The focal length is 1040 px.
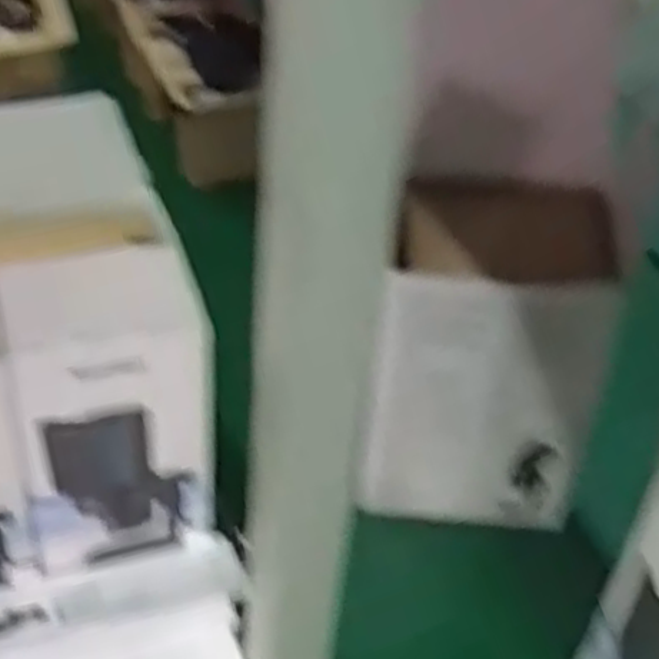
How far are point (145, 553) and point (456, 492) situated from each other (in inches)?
9.34

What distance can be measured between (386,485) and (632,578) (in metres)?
0.245

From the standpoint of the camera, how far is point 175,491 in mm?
676

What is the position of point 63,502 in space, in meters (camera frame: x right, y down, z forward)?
(-0.167, 0.109, 0.642)

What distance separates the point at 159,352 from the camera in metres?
0.582

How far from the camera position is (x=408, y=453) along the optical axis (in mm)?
771

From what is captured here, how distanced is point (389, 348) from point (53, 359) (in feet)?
0.765

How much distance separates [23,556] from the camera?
2.201 ft

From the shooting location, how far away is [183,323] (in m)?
0.576

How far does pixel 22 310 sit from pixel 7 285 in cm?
2.1

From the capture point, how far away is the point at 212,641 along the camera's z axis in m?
0.632

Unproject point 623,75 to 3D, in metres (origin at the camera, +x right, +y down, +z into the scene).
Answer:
(0.327, -0.284, 1.202)

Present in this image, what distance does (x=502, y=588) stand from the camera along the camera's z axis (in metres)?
0.741

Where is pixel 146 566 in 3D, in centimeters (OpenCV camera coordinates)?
(-12.2, 15.9, 68.6)

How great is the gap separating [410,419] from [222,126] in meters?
0.442

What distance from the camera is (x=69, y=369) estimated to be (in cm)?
57.2

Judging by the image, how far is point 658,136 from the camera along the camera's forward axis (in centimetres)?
122.3

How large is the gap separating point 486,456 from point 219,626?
0.762ft
